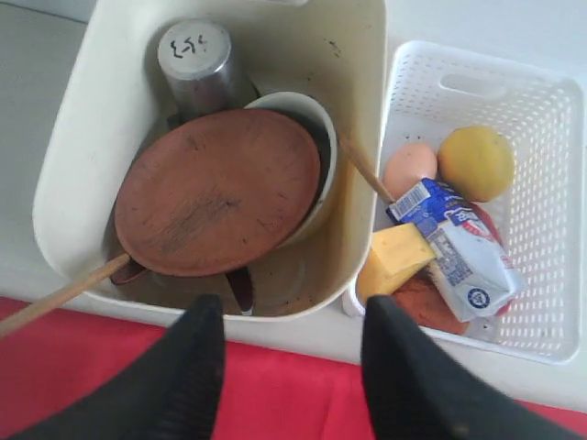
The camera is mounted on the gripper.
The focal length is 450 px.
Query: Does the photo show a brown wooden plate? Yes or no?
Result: yes
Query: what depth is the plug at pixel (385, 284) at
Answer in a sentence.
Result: This image doesn't seem to have a plug in it.
